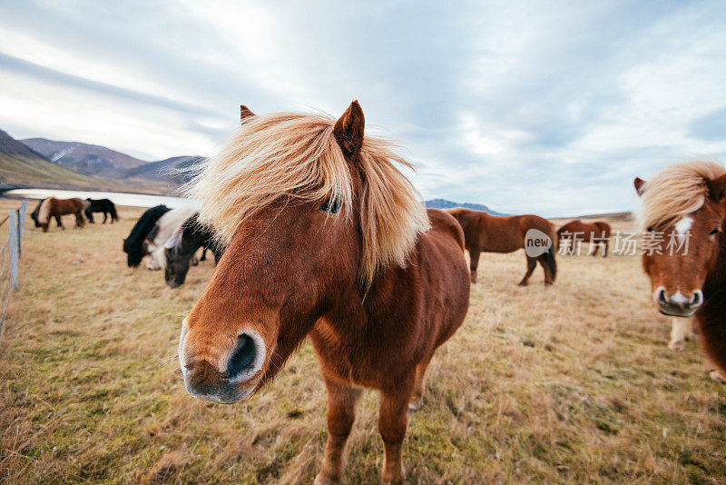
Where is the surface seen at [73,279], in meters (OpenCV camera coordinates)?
(-7.53, 0.95, 6.73)

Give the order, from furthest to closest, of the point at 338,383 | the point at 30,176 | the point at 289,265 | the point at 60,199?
the point at 30,176 → the point at 60,199 → the point at 338,383 → the point at 289,265

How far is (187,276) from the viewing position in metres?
7.86

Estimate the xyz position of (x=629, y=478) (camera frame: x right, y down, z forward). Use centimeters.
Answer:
(251, 222, 244)

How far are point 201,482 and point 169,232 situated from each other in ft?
24.5

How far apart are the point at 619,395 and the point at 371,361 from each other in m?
4.05

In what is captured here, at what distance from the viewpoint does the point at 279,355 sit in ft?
4.00

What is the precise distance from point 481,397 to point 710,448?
222 cm

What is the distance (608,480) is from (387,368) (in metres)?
2.63

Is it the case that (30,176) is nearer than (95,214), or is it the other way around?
(95,214)

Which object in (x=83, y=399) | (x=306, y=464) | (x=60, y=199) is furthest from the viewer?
(x=60, y=199)

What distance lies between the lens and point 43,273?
6.79 meters

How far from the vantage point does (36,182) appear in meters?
73.2

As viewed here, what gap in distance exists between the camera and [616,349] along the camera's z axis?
4.68 m

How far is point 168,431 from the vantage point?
8.54 ft

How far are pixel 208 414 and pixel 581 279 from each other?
12.0 m

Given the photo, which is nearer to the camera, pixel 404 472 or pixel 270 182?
pixel 270 182

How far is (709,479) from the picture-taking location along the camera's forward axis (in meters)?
2.43

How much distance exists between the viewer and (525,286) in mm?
8391

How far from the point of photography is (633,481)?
2379 mm

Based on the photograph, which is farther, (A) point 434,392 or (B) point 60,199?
(B) point 60,199

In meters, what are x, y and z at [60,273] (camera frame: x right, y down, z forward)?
(-8.16, 0.84, 6.98)

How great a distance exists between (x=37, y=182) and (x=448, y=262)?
11837 centimetres
